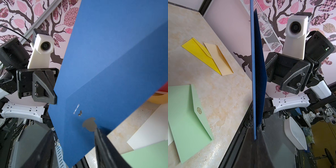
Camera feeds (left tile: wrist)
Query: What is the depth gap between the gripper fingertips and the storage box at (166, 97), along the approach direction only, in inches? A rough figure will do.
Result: 7
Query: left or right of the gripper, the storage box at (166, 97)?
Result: right
